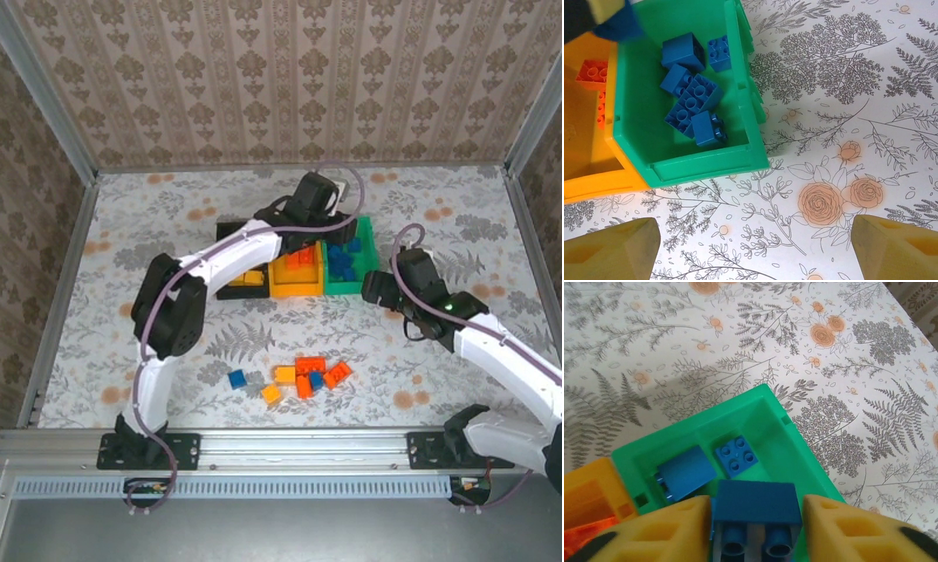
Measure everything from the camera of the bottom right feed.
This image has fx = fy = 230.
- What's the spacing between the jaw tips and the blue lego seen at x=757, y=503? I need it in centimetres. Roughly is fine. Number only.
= 1
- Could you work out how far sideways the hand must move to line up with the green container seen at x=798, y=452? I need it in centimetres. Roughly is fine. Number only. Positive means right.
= +3
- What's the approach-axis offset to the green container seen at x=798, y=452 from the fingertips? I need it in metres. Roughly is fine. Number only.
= 0.08
